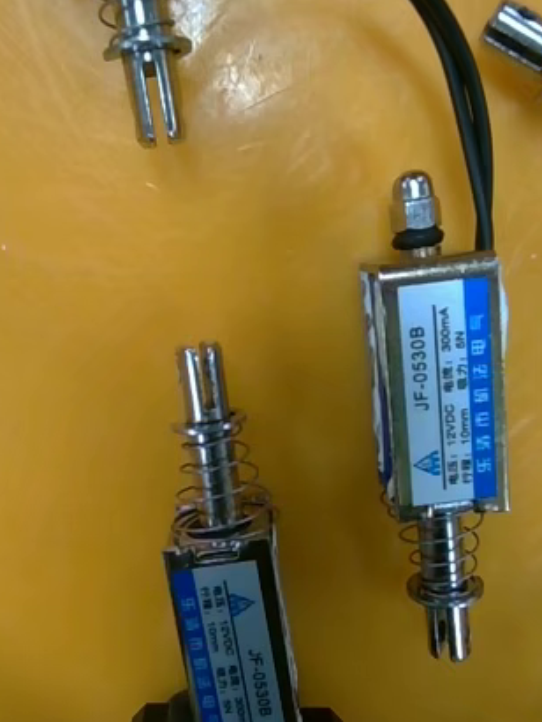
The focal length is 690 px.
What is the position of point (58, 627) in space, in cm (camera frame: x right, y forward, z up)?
(-3.1, 9.6, -3.8)

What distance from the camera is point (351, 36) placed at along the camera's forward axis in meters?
0.086

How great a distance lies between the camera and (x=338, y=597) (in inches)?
3.83

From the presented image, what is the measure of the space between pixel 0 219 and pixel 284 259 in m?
0.036

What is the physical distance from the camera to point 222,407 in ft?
0.280

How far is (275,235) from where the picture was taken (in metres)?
0.089

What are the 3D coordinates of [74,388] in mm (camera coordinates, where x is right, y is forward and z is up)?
(-26, 91, -4)

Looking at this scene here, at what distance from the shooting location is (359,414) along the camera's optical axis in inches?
3.67

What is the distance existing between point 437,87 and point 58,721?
10.2cm

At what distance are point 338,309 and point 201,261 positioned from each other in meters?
0.019

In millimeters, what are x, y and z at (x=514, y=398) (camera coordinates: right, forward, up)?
(33, 94, -5)

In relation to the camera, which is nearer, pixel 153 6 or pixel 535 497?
pixel 153 6

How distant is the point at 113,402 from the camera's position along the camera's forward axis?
0.092 m

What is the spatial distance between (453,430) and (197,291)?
3.6cm

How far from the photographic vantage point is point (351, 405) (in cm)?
9.3

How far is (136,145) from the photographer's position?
0.285 feet

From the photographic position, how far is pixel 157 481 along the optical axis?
0.307 ft

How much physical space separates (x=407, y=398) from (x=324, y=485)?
0.075 ft
